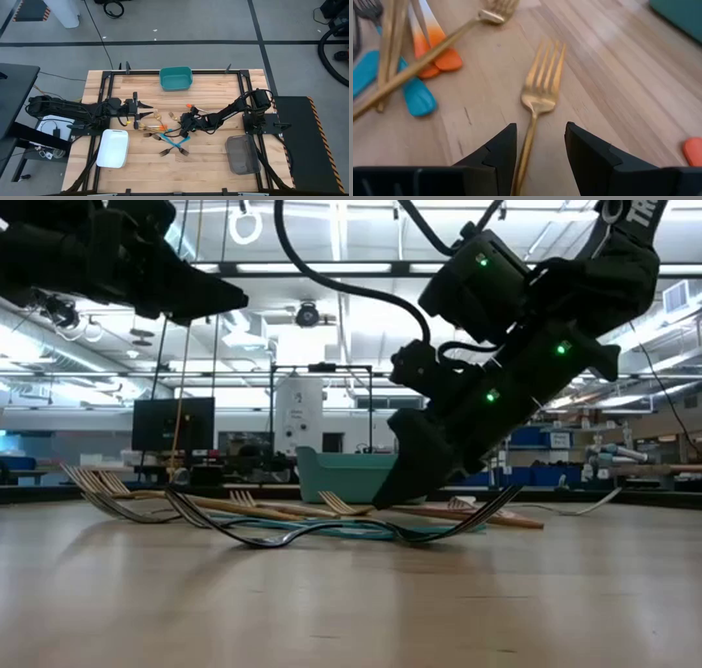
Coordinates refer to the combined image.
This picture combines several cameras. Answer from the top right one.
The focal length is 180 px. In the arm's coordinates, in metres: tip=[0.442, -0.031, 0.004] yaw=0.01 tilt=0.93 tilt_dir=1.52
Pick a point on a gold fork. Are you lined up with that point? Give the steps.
Gold fork: at (538, 103)
Where the gripper would land if it went straight down: (541, 136)
Offset right in the image ≈ -0.001 m
Offset up in the image ≈ 0.025 m
Image right, in the arm's axes = (cos(yaw), sin(yaw)) = (cos(0.01), sin(0.01)) = (1.000, 0.010)
Image up, in the arm's axes = (-sin(yaw), cos(yaw)) = (-0.010, 1.000)
Move = offset right × image right + offset up × image up = -0.001 × (1.000, 0.010) + 0.025 × (-0.010, 1.000) = (-0.001, 0.025) m
Goal = tip + move = (0.442, -0.031) + (-0.001, 0.025) = (0.441, -0.006) m
Distance to move = √((-0.001)² + 0.025²) = 0.025 m
Lined up (within 0.02 m)? 0.025 ≥ 0.02, so no
